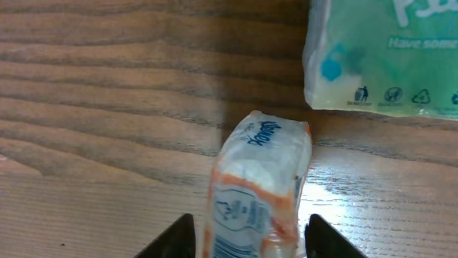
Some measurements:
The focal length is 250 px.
Input: How far is the green packet from the end effector fingertips?
1. 29 millimetres
2. 120 millimetres
3. 47 millimetres
4. 75 millimetres
Output: 4
